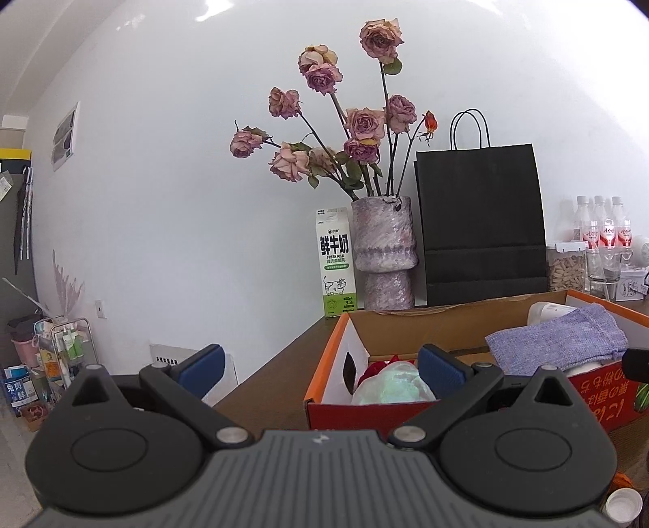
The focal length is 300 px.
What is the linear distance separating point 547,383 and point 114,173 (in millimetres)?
1392

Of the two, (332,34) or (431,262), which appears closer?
(431,262)

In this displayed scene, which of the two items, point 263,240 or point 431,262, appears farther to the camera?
point 263,240

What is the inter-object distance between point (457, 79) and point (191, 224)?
861 millimetres

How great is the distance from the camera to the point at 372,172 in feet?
1.832

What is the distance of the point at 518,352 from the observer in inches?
8.75

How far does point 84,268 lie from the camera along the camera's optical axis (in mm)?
1170

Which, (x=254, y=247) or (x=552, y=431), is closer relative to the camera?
(x=552, y=431)

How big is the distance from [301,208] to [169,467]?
740 mm

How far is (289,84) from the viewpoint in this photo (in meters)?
0.716

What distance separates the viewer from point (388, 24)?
13.91 inches

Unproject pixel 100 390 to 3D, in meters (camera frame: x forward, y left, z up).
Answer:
(0.072, 0.071, -0.038)

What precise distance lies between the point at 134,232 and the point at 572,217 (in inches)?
54.44

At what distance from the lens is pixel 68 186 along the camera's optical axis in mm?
1174

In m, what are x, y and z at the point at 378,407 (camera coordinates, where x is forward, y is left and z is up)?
(0.158, -0.032, -0.077)

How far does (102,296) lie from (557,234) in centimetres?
168.6

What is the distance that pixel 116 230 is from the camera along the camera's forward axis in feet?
3.383

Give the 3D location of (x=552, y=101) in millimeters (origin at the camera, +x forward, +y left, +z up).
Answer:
(495, -570, 421)

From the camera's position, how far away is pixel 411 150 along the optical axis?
24.74 inches

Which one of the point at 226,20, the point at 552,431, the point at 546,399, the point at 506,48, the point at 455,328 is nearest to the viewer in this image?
the point at 552,431

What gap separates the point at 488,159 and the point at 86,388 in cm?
64.7

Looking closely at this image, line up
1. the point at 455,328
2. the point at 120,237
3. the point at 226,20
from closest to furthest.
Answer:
the point at 455,328 < the point at 226,20 < the point at 120,237

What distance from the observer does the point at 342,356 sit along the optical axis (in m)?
0.277
